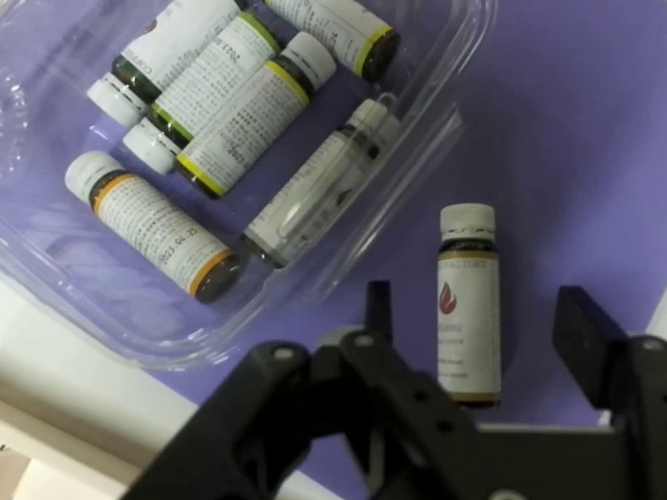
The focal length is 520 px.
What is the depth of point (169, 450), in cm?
8.8
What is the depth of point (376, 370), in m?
0.111
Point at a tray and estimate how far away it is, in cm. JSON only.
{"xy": [34, 453], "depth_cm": 19.7}
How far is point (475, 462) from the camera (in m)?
0.077
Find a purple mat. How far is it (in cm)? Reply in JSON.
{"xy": [605, 114], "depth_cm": 23.0}
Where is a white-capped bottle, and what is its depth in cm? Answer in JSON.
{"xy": [470, 325], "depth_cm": 19.7}
